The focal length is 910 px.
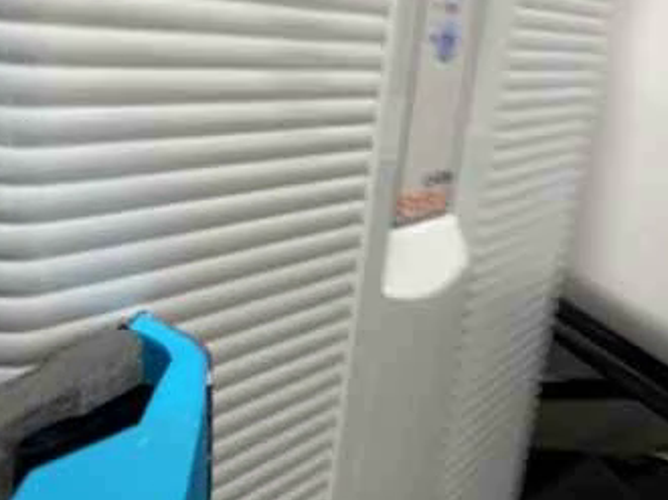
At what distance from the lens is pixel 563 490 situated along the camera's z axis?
1.858ft

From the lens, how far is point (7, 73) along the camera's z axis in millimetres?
123

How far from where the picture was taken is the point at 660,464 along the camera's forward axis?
65.7 centimetres

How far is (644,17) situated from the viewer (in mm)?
420

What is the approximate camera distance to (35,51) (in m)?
0.123

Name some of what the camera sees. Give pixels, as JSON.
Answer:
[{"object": "ribbed door", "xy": [164, 86]}]

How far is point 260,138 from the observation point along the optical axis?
168 millimetres
